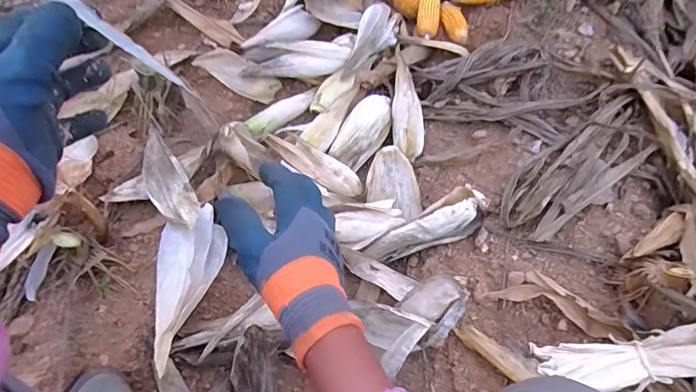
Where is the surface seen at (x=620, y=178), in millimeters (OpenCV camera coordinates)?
(449, -28, 767)

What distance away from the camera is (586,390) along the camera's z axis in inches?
12.66

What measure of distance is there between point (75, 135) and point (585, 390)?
40.8cm

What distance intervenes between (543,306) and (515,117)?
0.35 meters

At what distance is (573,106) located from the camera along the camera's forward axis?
0.84m

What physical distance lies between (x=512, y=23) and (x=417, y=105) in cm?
31.6

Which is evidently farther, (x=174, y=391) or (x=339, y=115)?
(x=339, y=115)

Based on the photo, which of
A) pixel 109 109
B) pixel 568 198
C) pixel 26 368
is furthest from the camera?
pixel 109 109

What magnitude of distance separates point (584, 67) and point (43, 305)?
97.0 cm

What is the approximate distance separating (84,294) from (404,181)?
54.8 centimetres

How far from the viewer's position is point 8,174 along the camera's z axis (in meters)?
0.24

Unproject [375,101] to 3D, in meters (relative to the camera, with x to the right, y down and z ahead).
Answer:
(0.053, -0.184, 0.901)

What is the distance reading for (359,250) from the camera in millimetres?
784

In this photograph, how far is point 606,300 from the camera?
0.70m

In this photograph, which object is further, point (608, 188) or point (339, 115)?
point (339, 115)

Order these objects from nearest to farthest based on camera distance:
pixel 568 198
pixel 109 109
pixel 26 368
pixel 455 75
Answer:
pixel 26 368
pixel 568 198
pixel 109 109
pixel 455 75

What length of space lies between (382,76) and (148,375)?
0.67 meters

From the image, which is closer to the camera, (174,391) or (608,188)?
(174,391)

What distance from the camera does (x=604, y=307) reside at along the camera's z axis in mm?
695

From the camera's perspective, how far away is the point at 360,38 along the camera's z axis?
3.056 ft

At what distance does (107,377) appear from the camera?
615mm

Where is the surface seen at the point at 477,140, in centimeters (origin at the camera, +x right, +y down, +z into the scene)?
(23.2, -10.0, 83.4)

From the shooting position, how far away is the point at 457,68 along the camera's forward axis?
91.9 cm
